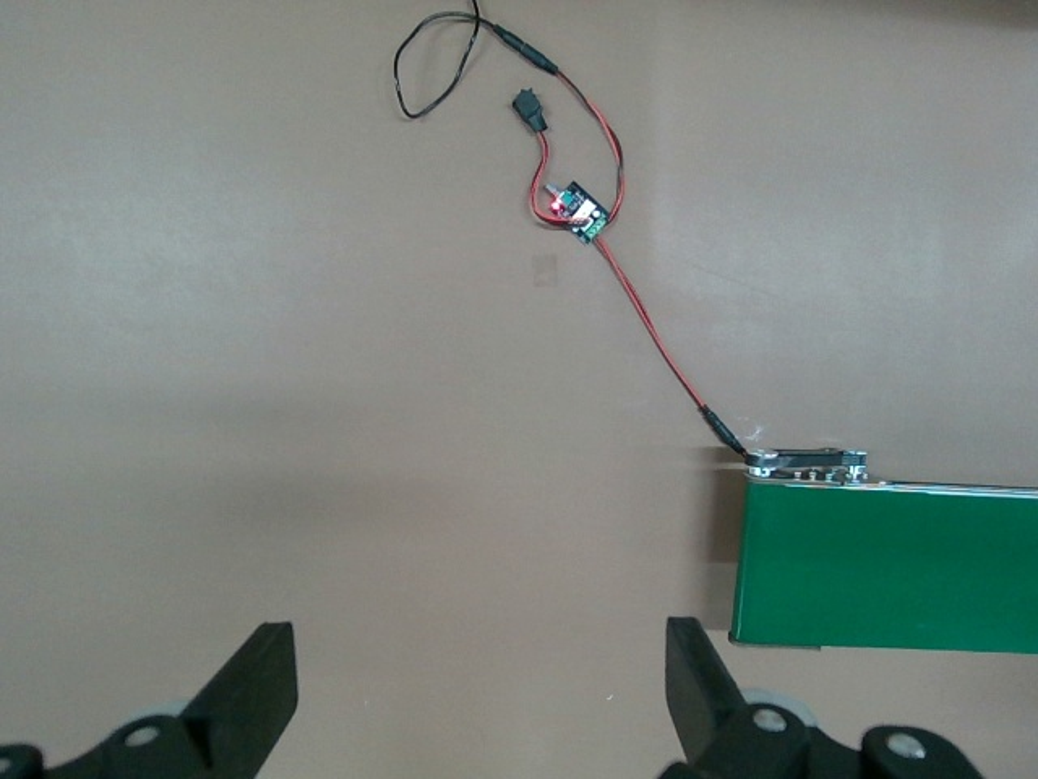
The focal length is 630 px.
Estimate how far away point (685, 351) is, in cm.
60.7
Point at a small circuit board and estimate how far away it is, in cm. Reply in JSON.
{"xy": [571, 203], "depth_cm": 57.9}
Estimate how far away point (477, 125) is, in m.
0.577
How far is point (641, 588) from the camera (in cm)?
63.5
